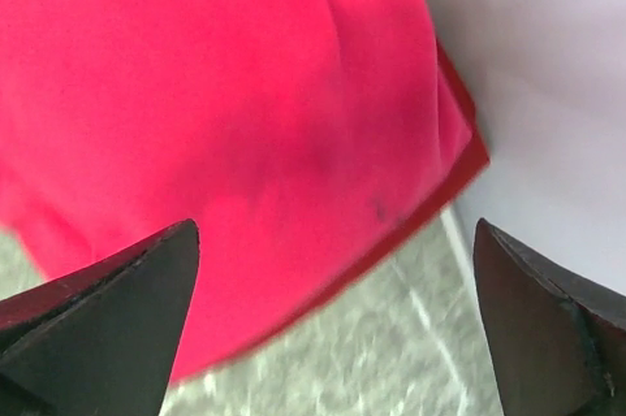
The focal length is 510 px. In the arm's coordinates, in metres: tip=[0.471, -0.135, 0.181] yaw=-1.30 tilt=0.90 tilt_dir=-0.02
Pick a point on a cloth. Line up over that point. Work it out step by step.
Cloth: pixel (165, 43)
Where the gripper would land: (277, 207)
Gap right in the image ≈ -0.046 m
Gap up in the image ≈ 0.069 m
Image right, in the arm's axes = (cos(yaw), sin(yaw)) = (cos(-1.30), sin(-1.30)) = (0.267, -0.964)
Image up, in the arm's axes = (-sin(yaw), cos(yaw)) = (0.964, 0.267)
Move = gap right * image right + gap up * image up = -0.046 * (0.267, -0.964) + 0.069 * (0.964, 0.267) = (0.054, 0.063) m
New position = tip + move = (0.471, -0.135) + (0.054, 0.063) = (0.525, -0.072) m
Length of the move = sqrt(0.054^2 + 0.063^2) = 0.083 m
Lined up already (within 0.02 m)? 0.083 >= 0.02, so no
